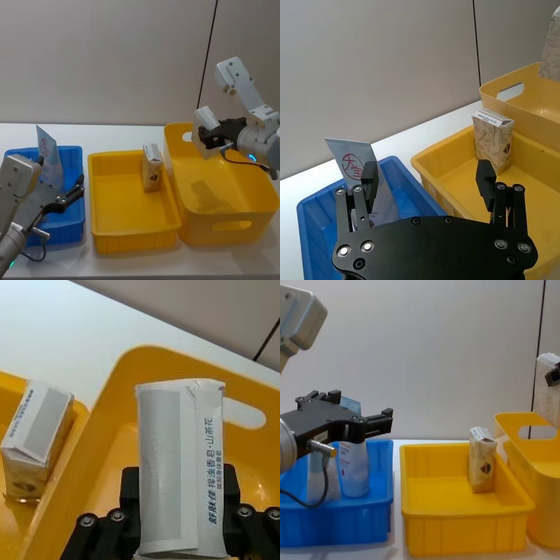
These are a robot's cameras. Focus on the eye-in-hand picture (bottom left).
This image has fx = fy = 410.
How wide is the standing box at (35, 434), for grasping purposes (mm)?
38 mm wide.
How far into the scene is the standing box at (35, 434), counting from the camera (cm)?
It's about 28.0 cm away.
